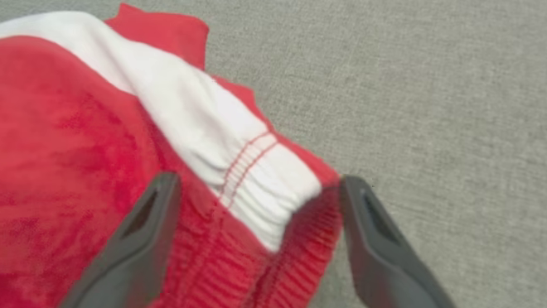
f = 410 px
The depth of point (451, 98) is 0.18 metres.
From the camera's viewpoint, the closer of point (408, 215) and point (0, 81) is point (0, 81).
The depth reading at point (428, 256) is 0.14 metres.
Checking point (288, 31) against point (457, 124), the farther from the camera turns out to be point (288, 31).
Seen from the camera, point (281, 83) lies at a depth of 0.19 metres.
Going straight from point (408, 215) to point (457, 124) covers 0.05 metres.
